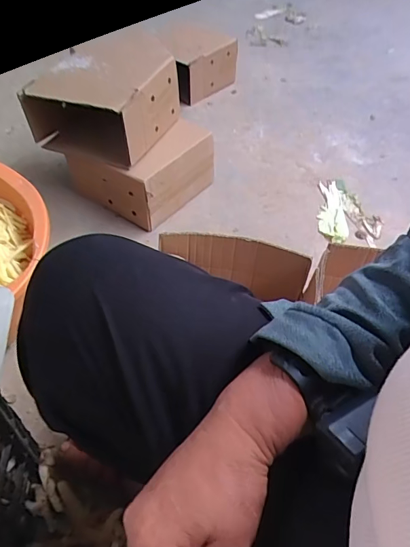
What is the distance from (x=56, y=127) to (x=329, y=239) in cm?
70.3

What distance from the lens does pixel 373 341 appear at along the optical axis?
27.6 centimetres

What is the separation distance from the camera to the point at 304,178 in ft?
4.16

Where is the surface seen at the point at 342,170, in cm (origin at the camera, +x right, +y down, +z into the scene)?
(40.8, -30.5, 126.0)

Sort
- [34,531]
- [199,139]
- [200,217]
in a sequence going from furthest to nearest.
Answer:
[200,217] > [199,139] > [34,531]

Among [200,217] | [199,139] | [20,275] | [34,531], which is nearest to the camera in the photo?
[34,531]

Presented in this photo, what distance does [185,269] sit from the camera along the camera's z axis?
362 mm

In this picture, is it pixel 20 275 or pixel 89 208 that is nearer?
pixel 20 275

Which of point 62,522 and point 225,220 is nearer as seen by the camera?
point 62,522

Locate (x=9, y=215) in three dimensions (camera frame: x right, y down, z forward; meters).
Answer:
(-0.403, -0.119, 0.873)

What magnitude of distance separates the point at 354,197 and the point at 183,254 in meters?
0.66

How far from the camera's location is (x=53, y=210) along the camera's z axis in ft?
3.85

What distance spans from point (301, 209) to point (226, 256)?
53.1cm

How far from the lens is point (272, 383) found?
27.3 cm

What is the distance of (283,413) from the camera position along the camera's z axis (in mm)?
262

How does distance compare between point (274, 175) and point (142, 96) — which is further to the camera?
point (274, 175)

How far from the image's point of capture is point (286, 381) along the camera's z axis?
10.62 inches

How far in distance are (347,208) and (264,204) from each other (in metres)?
0.22

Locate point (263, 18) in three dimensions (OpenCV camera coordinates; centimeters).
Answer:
(27.3, -118.3, 197.0)

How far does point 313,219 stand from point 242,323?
85.5cm

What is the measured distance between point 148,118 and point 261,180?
0.39m

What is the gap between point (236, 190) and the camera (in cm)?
117.9

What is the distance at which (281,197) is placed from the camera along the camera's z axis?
118.3 centimetres
